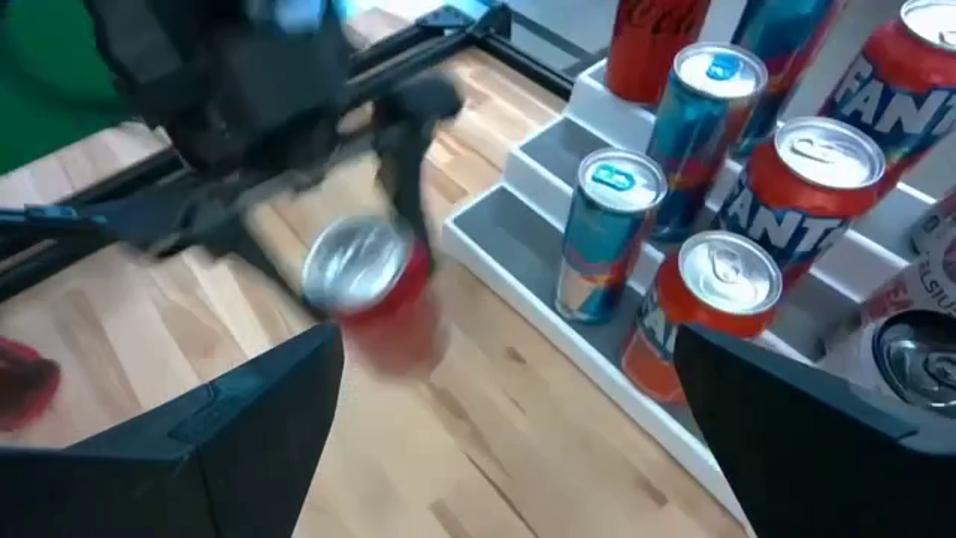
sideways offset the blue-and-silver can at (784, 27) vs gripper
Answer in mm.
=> Around 173 mm to the right.
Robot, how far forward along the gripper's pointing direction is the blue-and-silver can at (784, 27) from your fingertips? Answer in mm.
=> Estimated 223 mm.
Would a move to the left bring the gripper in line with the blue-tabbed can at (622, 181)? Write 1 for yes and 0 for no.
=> 0
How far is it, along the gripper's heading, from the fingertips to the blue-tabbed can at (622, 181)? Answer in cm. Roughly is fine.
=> 19 cm in the pointing direction.
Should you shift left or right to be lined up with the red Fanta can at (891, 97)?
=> I'm going with right.
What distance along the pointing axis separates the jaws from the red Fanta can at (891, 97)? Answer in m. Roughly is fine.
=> Close to 0.18 m.
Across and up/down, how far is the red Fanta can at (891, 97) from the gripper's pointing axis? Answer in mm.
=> Shift 215 mm to the right and 49 mm up.
